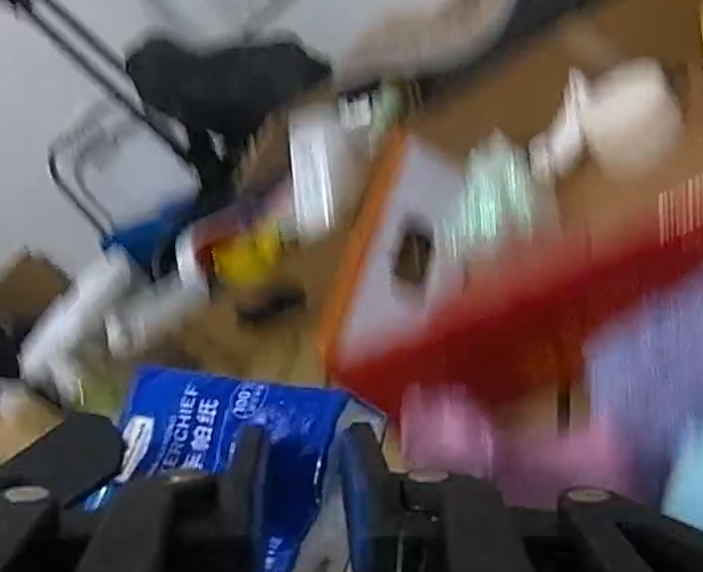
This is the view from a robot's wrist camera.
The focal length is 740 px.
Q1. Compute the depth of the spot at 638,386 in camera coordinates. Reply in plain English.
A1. The depth of the spot at 638,386 is 24.6 cm.

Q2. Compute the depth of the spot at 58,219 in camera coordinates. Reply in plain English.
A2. The depth of the spot at 58,219 is 140.3 cm.

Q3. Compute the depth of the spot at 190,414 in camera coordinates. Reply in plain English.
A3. The depth of the spot at 190,414 is 17.4 cm.

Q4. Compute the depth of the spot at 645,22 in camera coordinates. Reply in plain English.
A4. The depth of the spot at 645,22 is 41.1 cm.

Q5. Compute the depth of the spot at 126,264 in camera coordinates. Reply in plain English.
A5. The depth of the spot at 126,264 is 63.9 cm.

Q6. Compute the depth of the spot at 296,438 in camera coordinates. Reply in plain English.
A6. The depth of the spot at 296,438 is 15.8 cm.

